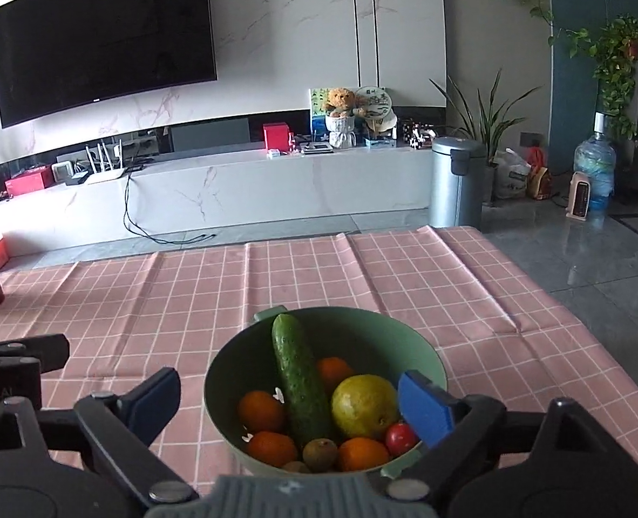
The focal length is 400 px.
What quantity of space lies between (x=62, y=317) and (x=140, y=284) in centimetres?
14.6

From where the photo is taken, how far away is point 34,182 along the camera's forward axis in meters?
1.770

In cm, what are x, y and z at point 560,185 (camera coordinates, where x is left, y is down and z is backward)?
(-157.1, -49.1, -227.0)

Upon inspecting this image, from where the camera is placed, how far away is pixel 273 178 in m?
1.862

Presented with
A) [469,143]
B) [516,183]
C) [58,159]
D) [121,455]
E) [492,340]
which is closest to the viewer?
[121,455]

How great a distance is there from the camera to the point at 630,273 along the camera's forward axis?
1390mm

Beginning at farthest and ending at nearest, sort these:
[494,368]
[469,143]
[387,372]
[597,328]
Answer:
[469,143], [597,328], [494,368], [387,372]

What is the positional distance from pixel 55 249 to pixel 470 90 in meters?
2.431

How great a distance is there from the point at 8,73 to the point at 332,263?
6.767ft

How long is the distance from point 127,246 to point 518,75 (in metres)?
2.379

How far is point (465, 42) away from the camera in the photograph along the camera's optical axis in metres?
1.938

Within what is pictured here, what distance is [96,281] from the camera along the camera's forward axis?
0.640 meters

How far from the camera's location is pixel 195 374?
434 millimetres

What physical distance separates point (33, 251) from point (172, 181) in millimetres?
900

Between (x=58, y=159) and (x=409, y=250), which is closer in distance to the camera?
(x=409, y=250)

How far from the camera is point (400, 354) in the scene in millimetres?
375

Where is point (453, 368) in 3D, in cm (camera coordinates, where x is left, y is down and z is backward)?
(-15.4, 12.2, -42.9)

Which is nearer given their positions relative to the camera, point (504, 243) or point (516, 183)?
point (504, 243)

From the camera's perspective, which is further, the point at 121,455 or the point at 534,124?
the point at 534,124

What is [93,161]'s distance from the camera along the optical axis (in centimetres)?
187.3

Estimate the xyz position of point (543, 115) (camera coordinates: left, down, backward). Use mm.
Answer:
(-1437, -920, -2181)

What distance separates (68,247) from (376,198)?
159.8 cm

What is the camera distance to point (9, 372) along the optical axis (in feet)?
0.390
